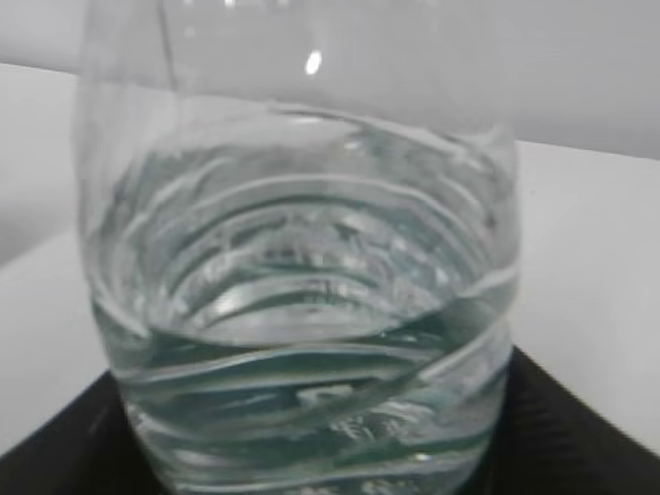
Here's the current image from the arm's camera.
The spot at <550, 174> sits 31.3 cm from the camera.
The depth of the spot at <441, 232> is 27.2 cm.
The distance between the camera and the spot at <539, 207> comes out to 28.9 cm.
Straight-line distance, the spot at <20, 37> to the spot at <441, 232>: 47.5 cm.
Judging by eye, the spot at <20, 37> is 57.5 cm from the camera.
